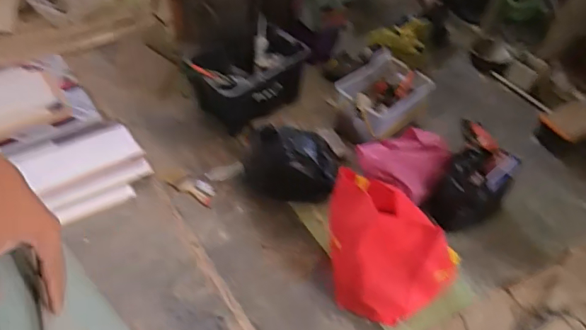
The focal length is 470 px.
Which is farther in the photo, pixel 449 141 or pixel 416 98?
pixel 449 141

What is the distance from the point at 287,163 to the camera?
153.3 cm

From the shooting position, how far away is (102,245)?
152.6 cm

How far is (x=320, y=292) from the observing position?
1442 mm

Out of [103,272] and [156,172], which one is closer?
[103,272]

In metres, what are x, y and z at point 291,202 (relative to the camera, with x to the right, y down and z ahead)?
(-0.006, 0.125, 1.590)

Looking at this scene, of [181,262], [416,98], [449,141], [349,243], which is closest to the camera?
[349,243]

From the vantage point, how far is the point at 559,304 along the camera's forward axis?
1.456 meters

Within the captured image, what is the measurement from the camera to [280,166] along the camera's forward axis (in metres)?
1.543

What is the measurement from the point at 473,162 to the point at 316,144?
1.796 feet

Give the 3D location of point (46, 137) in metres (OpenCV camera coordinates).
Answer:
(-0.934, -0.106, 1.785)

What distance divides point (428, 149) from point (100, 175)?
113.9 cm

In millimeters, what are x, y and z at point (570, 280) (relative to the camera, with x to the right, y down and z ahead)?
(887, 370, 1506)

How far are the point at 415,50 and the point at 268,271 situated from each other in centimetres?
118.3

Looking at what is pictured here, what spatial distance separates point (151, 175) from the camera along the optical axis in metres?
1.694

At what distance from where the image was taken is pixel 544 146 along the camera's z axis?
1.902 meters

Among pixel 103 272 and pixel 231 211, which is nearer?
pixel 103 272

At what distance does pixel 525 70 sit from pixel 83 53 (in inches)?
75.01

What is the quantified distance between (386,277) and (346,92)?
2.466ft

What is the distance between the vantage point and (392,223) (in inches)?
49.96

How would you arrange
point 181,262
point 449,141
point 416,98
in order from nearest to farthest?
1. point 181,262
2. point 416,98
3. point 449,141

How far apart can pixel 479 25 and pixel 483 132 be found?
69.5 centimetres

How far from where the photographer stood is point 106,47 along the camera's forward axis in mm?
2297
